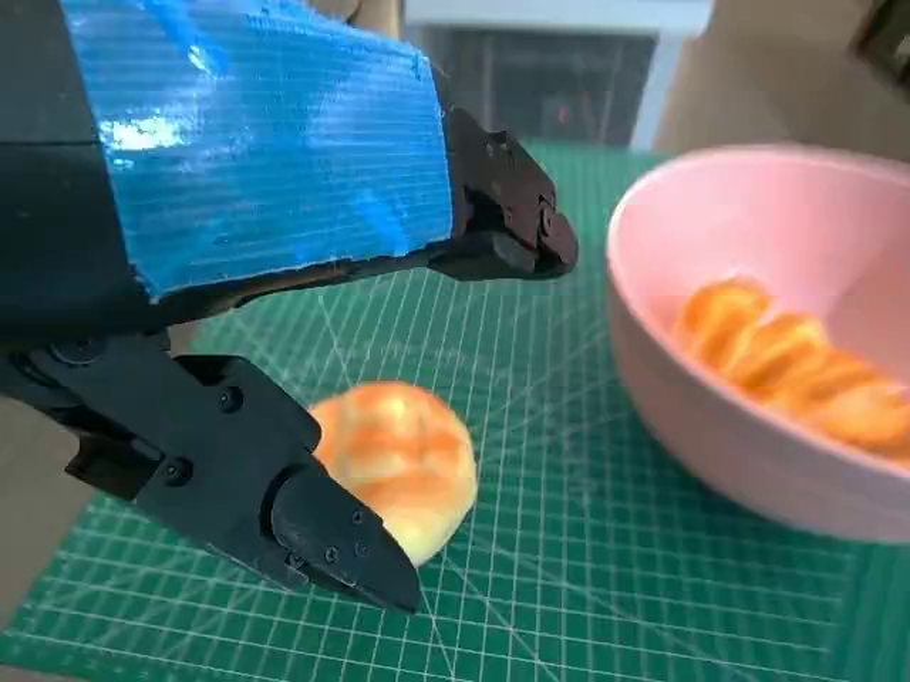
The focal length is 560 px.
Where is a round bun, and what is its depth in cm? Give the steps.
Location: (393, 446)
Endpoints: (344, 393), (463, 519)
Apparent span = sqrt((463 - 344)^2 + (519 - 393)^2) = 173 px
Physical span ≈ 6.6 cm
Depth = focal length * physical span / apparent span = 560 * 6.6 / 173 = 21.4 cm
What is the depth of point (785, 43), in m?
2.65
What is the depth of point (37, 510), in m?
0.23
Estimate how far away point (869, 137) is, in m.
1.98
